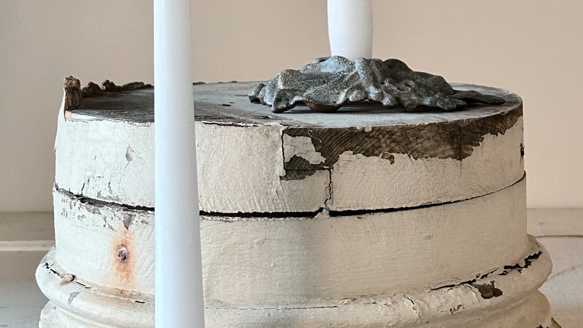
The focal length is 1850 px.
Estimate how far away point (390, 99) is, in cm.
93.4
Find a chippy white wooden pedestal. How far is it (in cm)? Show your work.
Position in the image: (306, 279)
Edge pixels: (50, 256), (546, 301)
Size in the image = sqrt((546 - 50)^2 + (301 - 256)^2) = 498 px
Actual size ≈ 24.3 cm
Distance = focal length * actual size / size in the image = 1850 * 24.3 / 498 = 90.3 cm
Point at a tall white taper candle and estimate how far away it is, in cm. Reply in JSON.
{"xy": [177, 204], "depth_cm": 83.1}
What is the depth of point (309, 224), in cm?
88.8
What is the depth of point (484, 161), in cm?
93.0
